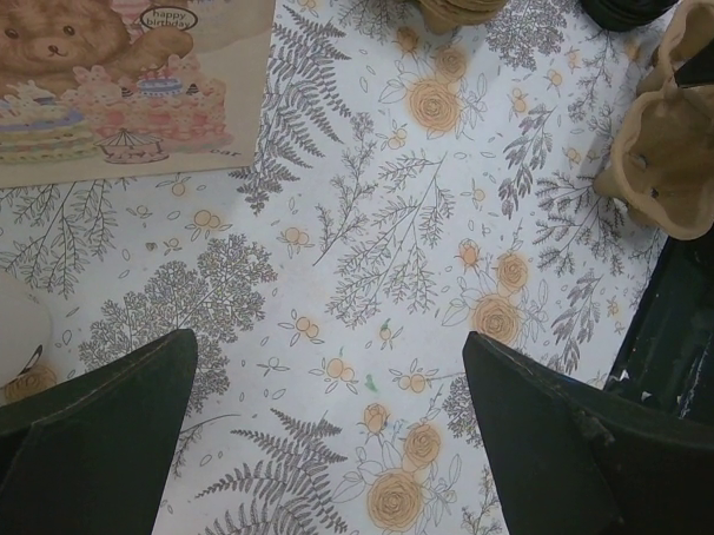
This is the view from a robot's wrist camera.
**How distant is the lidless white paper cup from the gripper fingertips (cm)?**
13.9 centimeters.

